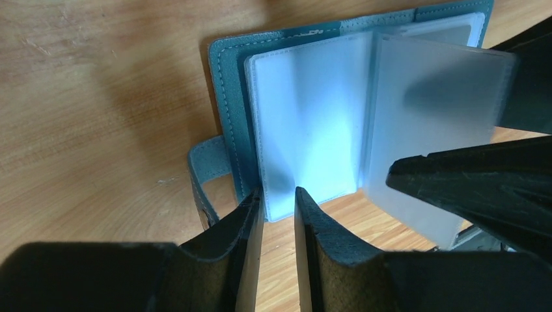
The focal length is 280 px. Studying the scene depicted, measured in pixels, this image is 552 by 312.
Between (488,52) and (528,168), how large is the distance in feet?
0.15

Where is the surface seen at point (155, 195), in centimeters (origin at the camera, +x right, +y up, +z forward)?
(-5.9, -1.7, 13.2)

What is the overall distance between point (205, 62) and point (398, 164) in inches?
3.29

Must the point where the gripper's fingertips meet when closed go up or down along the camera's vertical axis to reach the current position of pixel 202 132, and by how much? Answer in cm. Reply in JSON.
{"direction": "up", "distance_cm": 2.9}

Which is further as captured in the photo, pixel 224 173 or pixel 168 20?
pixel 224 173

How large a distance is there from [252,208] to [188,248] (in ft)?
0.13

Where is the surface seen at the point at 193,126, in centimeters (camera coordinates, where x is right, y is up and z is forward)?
(-3.8, 1.4, 12.2)

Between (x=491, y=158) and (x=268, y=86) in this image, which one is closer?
(x=491, y=158)

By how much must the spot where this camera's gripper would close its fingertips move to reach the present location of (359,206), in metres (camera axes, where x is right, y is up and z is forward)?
(0.058, -0.017, 0.053)

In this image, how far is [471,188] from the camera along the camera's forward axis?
0.09m

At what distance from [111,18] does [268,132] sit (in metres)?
0.07

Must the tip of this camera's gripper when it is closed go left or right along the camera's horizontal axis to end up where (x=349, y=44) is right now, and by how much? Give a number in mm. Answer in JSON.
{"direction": "right", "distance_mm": 32}

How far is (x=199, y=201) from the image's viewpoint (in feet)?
0.42

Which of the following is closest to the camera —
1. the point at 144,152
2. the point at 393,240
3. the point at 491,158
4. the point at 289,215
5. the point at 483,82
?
the point at 491,158

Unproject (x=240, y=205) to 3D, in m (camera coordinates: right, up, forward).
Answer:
(-0.016, -0.019, 0.113)

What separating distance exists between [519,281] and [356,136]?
0.408 feet

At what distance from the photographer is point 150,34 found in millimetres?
99

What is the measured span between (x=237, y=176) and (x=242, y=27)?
0.07 m

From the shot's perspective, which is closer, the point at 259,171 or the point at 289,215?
the point at 259,171

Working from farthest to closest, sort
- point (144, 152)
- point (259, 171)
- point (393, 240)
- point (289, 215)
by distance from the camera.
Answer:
point (393, 240) > point (289, 215) > point (259, 171) > point (144, 152)

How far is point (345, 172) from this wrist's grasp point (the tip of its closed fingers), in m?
0.04

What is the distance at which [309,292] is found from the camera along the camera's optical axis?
0.07 meters

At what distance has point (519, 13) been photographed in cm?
17.0

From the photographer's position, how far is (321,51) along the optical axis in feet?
0.40

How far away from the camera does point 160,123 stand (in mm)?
116

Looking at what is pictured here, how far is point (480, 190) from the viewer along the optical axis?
0.279 ft

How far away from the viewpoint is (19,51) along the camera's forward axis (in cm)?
8.7
